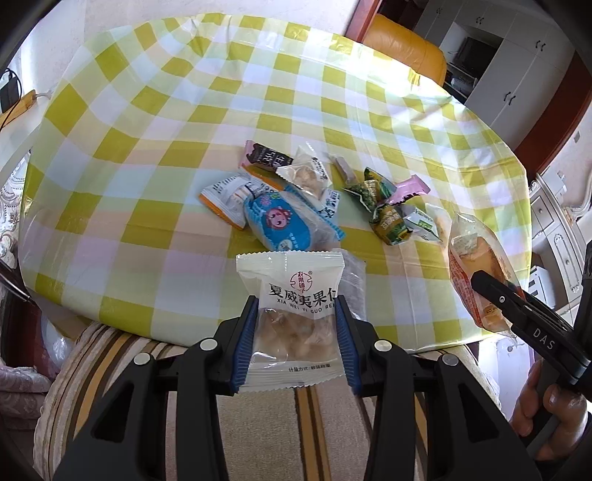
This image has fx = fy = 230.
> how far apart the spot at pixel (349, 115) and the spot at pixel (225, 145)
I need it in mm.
281 mm
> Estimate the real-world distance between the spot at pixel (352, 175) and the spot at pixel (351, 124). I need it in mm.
186 mm
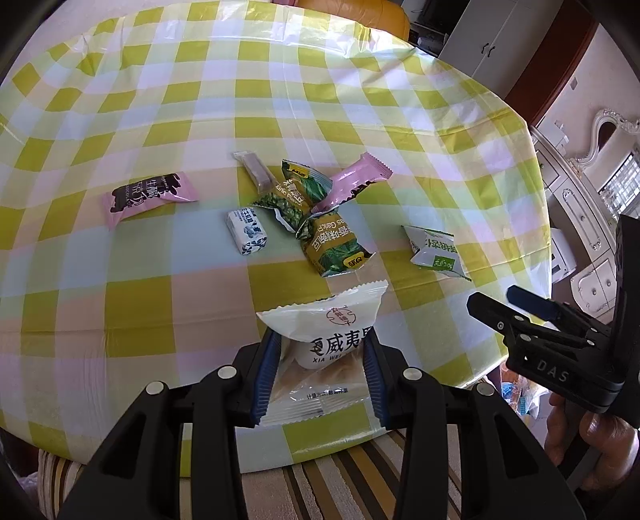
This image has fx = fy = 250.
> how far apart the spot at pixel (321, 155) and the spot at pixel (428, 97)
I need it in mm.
319 mm
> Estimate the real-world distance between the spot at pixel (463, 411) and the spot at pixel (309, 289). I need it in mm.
135 mm
